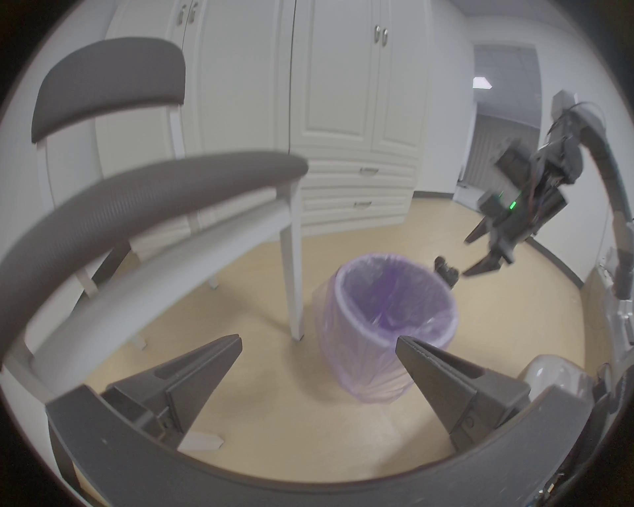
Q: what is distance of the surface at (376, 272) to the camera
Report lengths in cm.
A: 35.8
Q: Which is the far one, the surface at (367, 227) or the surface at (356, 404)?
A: surface at (367, 227)
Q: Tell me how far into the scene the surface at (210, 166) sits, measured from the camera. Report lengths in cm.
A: 10.8
